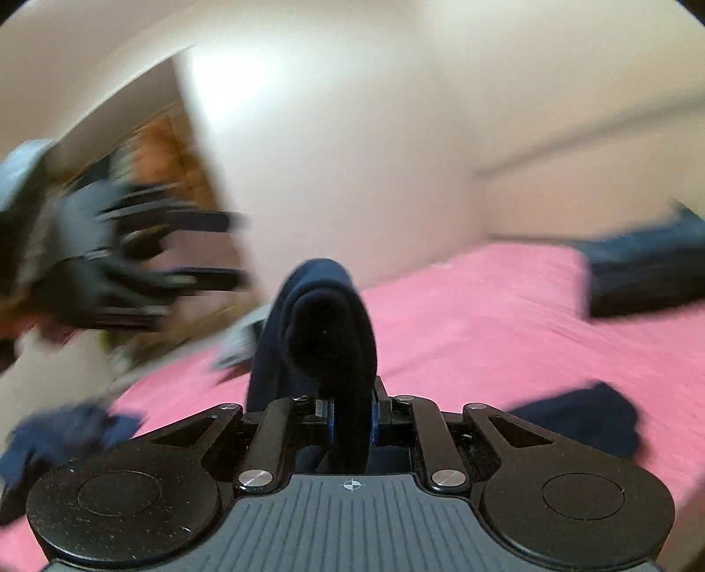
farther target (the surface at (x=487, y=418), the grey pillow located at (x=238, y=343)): The grey pillow located at (x=238, y=343).
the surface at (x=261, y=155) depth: 155.9 centimetres.
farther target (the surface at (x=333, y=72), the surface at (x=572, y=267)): The surface at (x=333, y=72).
